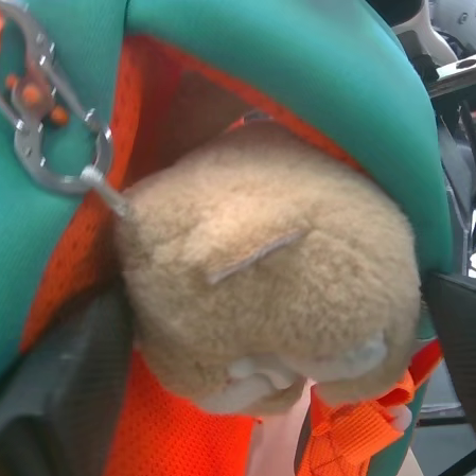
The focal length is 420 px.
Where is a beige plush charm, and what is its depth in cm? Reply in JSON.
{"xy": [265, 286], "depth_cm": 7.1}
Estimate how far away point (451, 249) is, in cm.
9.9
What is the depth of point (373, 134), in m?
0.078
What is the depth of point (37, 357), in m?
0.064
